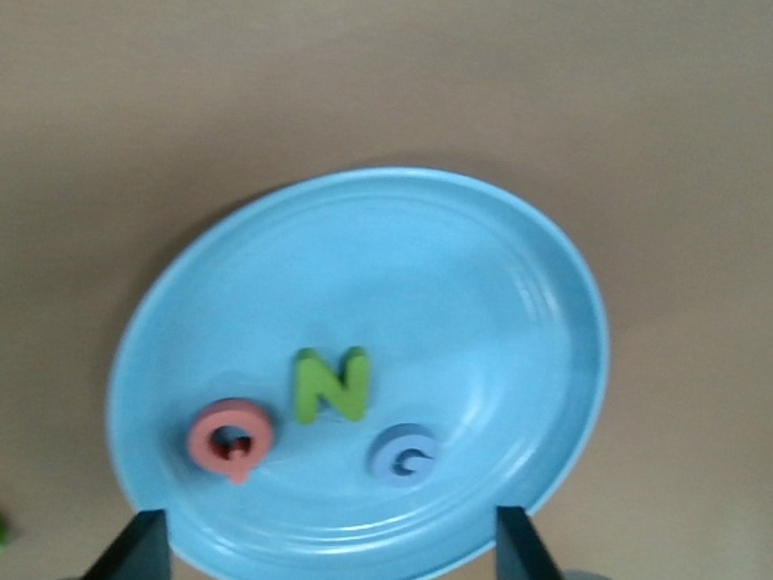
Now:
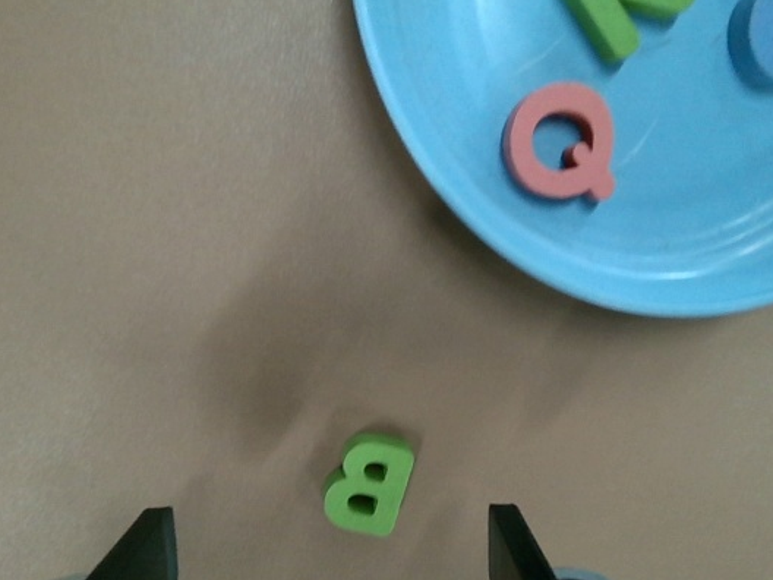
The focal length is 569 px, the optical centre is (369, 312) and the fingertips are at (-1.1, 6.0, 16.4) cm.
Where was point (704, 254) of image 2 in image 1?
[276, 538]
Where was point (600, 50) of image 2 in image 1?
[292, 408]
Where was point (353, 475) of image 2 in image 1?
out of view
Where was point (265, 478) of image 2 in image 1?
out of view
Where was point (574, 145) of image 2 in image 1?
[235, 449]
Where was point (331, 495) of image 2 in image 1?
out of view
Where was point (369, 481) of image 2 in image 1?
out of view
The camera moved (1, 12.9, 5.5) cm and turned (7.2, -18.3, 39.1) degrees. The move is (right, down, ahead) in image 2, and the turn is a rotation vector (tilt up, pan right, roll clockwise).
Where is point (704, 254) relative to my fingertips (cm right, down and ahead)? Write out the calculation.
Same point in image 1: (276, 538)
Lens distortion: small
With the camera's turn undone = (276, 538) rotated by (-7.2, 18.3, -39.1) degrees = (653, 578)
Parallax in y = 578 − 254 = 324 px
Pixels from centre = 578 − 312 = 266 px
Depth = (focal length × move down − pixels from centre × move ahead) ÷ parallax = (569 × 12.9 − 266 × 5.5) ÷ 324 = (7340.1 − 1463) ÷ 324 = 5877.1 ÷ 324 = 18.1 cm
Right of the camera ≈ 10.8 cm
Down from the camera ≈ -1.9 cm
From the fingertips = (right, down, depth) − fingertips = (10.8, -1.9, 18.1) − (-1.1, 6.0, 16.4) = (11.9, -7.9, 1.7) cm
If I closed now, would that point be between the fingertips? no
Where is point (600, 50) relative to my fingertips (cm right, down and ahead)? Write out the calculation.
Same point in image 1: (292, 408)
Lens distortion: small
With the camera's turn undone = (292, 408) rotated by (-7.2, 18.3, -39.1) degrees = (570, 449)
Parallax in y = 449 − 50 = 399 px
Pixels from centre = 449 − 312 = 137 px
Depth = (focal length × move down − pixels from centre × move ahead) ÷ parallax = (569 × 12.9 − 137 × 5.5) ÷ 399 = (7340.1 − 753.5) ÷ 399 = 6586.6 ÷ 399 = 16.5 cm
Right of the camera = (x − centre x) × depth ÷ focal length = (600 − 369) × 16.5 ÷ 569 = 6.7 cm
Down from the camera = (y − centre y) × depth ÷ focal length = (50 − 312) × 16.5 ÷ 569 = -7.6 cm
From the fingertips = (right, down, depth) − fingertips = (6.7, -7.6, 16.5) − (-1.1, 6.0, 16.4) = (7.8, -13.6, 0.1) cm
If I closed now, would that point be between the fingertips? no
